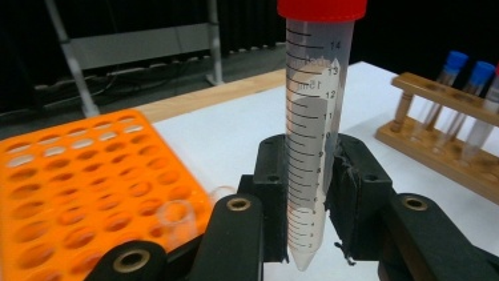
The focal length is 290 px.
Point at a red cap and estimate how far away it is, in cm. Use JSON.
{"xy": [308, 5], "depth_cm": 5.8}
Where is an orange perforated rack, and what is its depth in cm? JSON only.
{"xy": [92, 171], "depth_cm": 23.6}
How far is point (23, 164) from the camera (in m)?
0.236
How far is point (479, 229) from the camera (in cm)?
27.1
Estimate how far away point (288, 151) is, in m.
0.083
